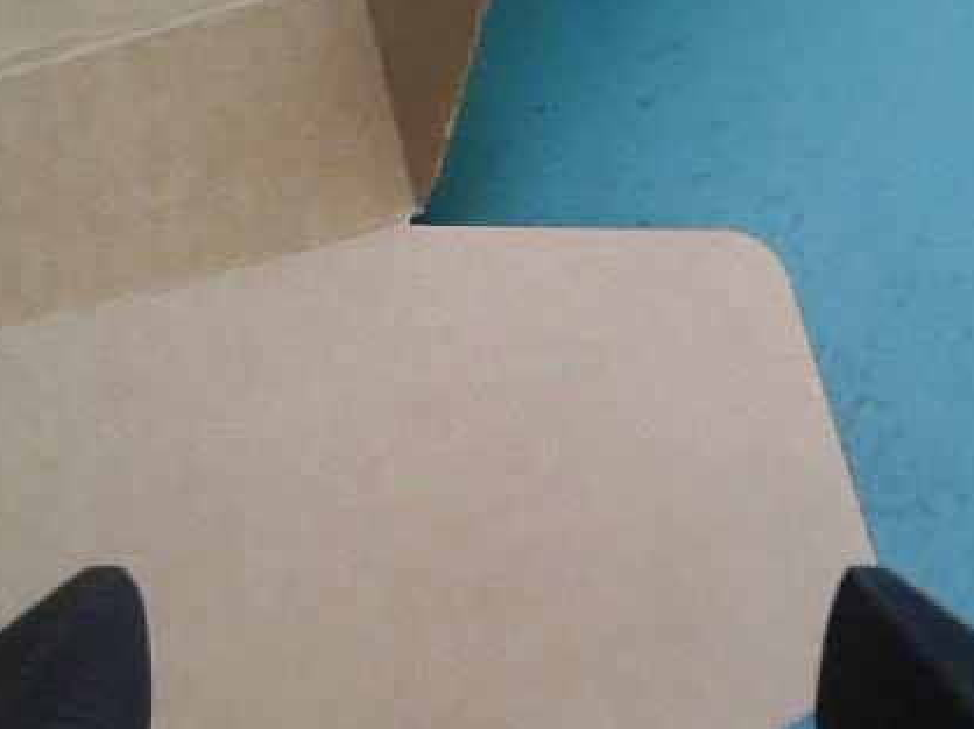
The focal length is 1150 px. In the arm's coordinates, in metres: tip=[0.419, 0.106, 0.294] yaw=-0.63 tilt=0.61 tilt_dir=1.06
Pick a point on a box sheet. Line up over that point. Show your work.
Box sheet: at (306, 492)
Spot straight below the gripper: (523, 639)
Error right in the picture ≈ -0.064 m
Error up in the picture ≈ 0.041 m
Picture right, in the arm's axes = (cos(yaw), sin(yaw)) = (cos(-0.63), sin(-0.63)) = (0.808, -0.589)
Picture up, in the arm's axes = (-sin(yaw), cos(yaw)) = (0.589, 0.808)
Move = error right × picture right + error up × picture up = -0.064 × (0.808, -0.589) + 0.041 × (0.589, 0.808) = (-0.028, 0.071) m
Target = tip + move = (0.419, 0.106) + (-0.028, 0.071) = (0.391, 0.177) m
Distance to move = √((-0.028)² + 0.071²) = 0.076 m
Lined up before the move (within 0.02 m)? 0.076 ≥ 0.02, so no
